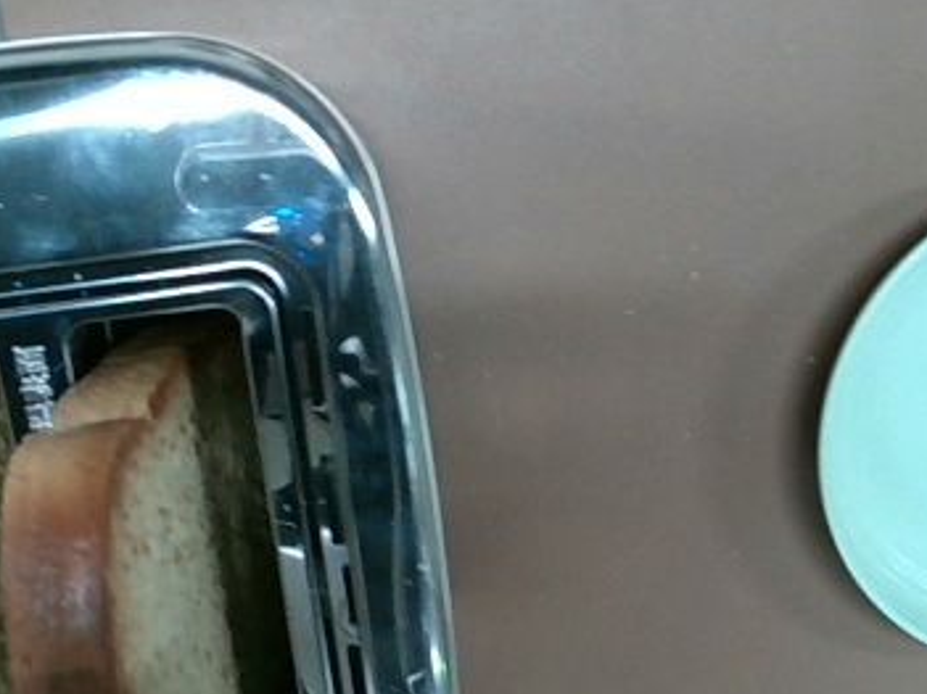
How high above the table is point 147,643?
215 mm
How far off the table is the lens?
385 mm
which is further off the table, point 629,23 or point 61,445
point 61,445
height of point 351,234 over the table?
180 mm
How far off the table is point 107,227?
183 mm
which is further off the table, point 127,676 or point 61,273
point 127,676
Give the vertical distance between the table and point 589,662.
0 mm
